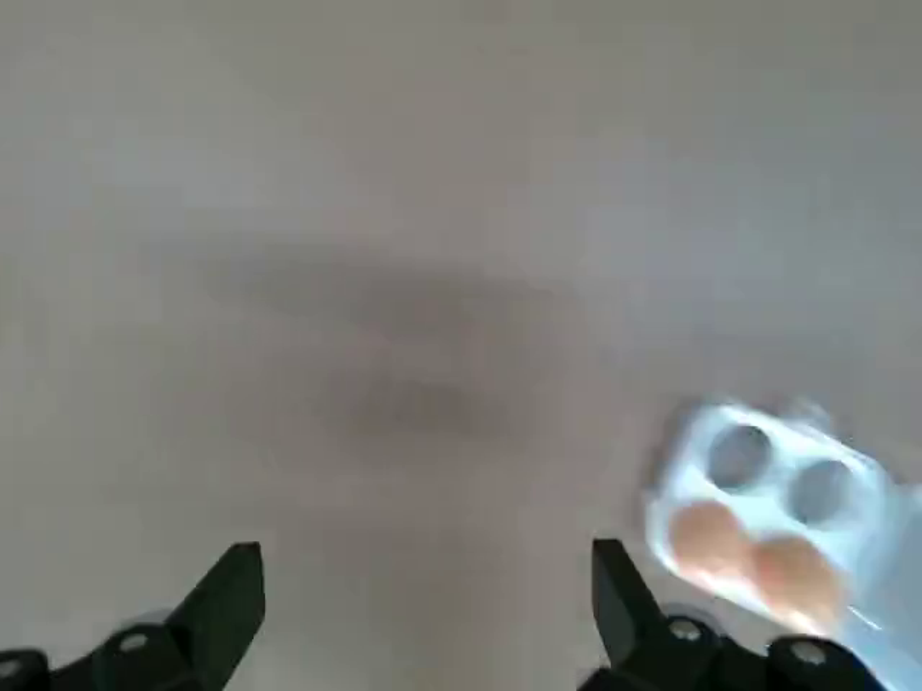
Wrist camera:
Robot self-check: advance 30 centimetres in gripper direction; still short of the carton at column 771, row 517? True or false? False
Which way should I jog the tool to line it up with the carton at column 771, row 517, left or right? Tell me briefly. Right, I think.
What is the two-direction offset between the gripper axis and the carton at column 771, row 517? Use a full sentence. It's 18.0 centimetres to the right and 5.8 centimetres down in the gripper's frame.
